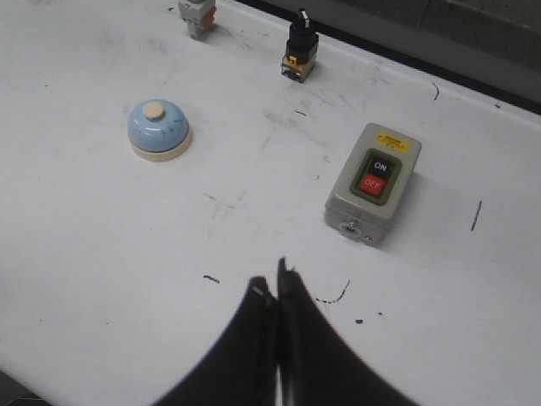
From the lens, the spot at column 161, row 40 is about 51.1 cm away.
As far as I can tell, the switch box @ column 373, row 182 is 36.1 cm from the camera.
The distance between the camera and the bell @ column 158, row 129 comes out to 40.2 cm.
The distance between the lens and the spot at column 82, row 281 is 36.0 cm.
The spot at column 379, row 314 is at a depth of 35.9 cm.
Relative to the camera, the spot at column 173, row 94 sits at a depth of 47.0 cm.
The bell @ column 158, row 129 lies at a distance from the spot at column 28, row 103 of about 16.5 cm.
